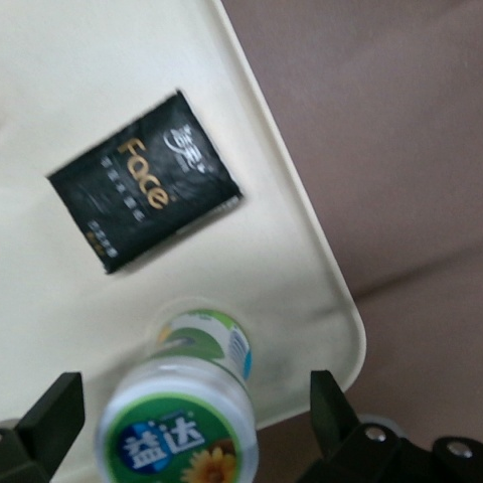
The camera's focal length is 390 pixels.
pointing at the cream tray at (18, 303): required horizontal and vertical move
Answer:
Correction is 10.4 cm left and 1.2 cm up.
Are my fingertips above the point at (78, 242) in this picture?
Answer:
No.
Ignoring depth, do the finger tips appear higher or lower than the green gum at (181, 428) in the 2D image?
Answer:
In the 2D image, the finger tips appear higher than the green gum at (181, 428).
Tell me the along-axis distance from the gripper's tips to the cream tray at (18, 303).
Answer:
About 5.8 cm, forward only.
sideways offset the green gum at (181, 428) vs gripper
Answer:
That's 0.4 cm left.
